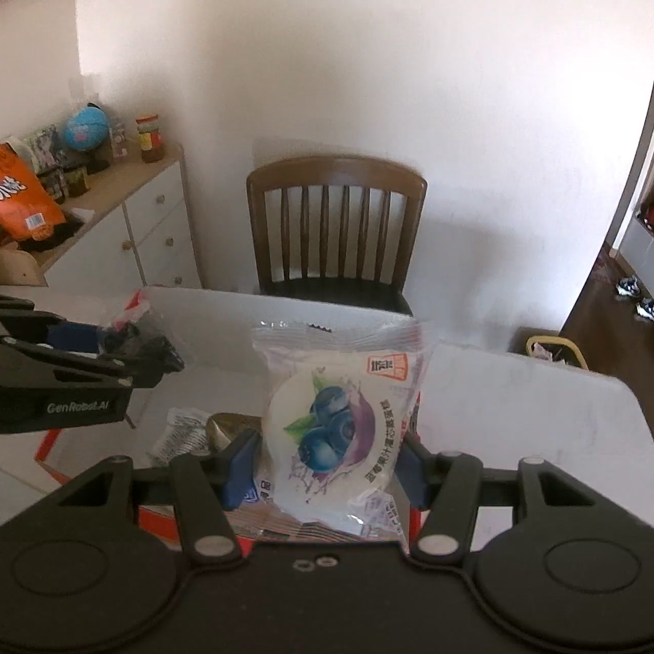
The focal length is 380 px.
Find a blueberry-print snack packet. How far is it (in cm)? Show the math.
Location: (343, 387)
Endpoints: (262, 428), (406, 426)
Apparent size = √((406 − 262)² + (428 − 426)²) = 144 px
True size ≈ 5.0 cm
Depth = focal length × true size ÷ apparent size = 380 × 5.0 ÷ 144 = 13.2 cm
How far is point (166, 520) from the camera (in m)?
0.20
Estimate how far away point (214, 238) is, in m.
1.13
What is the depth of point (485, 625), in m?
0.04
